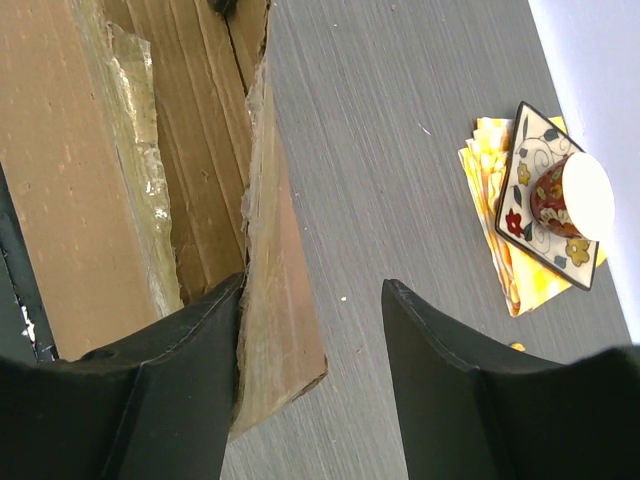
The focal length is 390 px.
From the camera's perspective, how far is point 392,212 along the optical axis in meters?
0.443

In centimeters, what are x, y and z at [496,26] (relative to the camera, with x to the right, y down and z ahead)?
(26.7, -32.5, 59.1)

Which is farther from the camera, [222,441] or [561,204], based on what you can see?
[561,204]

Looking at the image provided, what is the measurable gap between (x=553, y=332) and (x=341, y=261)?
364 mm

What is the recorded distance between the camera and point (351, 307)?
399 millimetres

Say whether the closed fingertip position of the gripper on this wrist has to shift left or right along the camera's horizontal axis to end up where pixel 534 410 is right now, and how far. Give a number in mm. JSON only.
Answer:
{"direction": "right", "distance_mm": 30}

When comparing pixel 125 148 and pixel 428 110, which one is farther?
pixel 428 110

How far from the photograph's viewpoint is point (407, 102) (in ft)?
1.569

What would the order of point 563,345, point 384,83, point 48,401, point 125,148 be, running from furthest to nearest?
point 563,345 > point 384,83 > point 125,148 > point 48,401

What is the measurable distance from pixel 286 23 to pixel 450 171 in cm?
26.1

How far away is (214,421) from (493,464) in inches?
2.76

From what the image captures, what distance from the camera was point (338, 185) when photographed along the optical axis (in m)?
0.412

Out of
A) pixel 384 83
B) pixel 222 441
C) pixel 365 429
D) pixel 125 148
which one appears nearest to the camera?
pixel 222 441

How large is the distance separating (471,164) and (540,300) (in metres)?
0.206

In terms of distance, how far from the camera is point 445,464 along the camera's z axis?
3.11 inches

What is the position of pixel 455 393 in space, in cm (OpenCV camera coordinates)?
(2.4, 2.7, 6.9)

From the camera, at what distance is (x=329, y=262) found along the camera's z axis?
39.4 centimetres

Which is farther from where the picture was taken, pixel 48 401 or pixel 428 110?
pixel 428 110

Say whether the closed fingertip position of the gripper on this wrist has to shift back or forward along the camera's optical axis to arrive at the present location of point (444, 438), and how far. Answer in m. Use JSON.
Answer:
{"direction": "back", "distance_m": 0.073}

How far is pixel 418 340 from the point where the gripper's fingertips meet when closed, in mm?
61

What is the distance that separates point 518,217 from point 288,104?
34.1 cm

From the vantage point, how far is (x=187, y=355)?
8.1cm

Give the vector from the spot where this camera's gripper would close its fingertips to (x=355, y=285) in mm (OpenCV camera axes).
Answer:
(38, 29, 256)

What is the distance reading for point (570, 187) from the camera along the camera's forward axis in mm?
477

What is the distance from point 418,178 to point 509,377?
0.438 metres

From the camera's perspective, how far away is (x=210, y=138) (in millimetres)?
155

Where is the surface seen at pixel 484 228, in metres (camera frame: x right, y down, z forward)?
(0.214, -0.015, 0.512)
